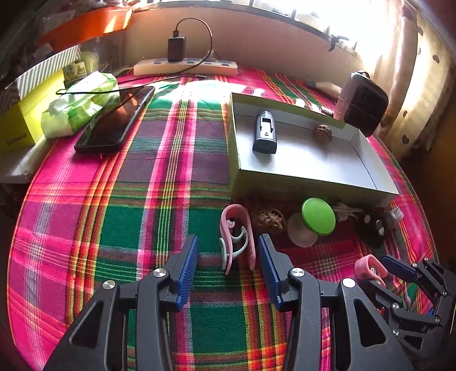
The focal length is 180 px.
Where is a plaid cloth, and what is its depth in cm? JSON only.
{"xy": [97, 219], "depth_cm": 11.9}
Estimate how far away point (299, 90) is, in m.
0.394
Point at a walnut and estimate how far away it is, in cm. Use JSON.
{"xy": [322, 133], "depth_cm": 21.6}
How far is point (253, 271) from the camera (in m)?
0.120
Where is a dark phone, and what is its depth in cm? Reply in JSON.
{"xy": [105, 131], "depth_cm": 16.6}
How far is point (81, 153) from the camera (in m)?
0.154
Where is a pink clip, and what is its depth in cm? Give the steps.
Position in the image: (235, 210)
Opposite edges: (219, 240), (253, 236)
Apparent size = sqrt((253 - 219)^2 + (240 - 236)^2) = 34 px
Real size ≈ 2.5 cm
Distance = focal length * real size / apparent size = 180 * 2.5 / 34 = 13.2 cm
